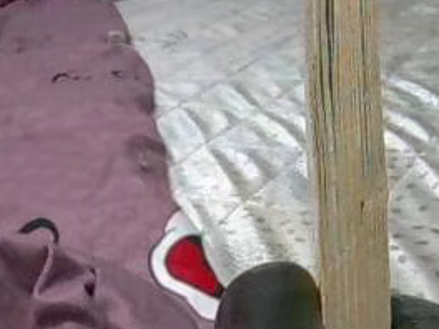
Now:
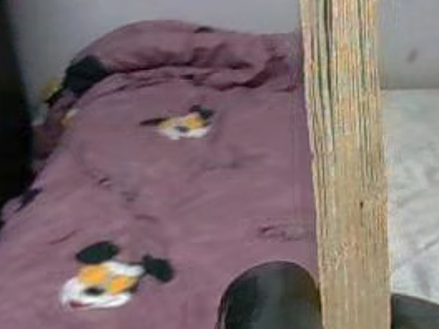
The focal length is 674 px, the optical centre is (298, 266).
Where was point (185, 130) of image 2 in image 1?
out of view
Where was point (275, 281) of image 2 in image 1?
on the gripper
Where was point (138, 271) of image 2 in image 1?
out of view
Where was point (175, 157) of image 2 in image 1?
out of view
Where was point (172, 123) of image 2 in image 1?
out of view
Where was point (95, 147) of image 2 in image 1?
out of view
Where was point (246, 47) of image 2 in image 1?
out of view
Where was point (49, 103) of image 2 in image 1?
out of view
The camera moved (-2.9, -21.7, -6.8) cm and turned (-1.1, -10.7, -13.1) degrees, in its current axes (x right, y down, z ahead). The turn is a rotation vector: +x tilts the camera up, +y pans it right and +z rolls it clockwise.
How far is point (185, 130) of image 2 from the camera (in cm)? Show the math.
Same point in image 1: out of view, so can't triangulate
Depth by eye ≈ 111.0 cm
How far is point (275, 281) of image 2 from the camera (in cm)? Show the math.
Same point in image 1: it moves with the camera, so can't triangulate
Depth by eye ≈ 8.5 cm
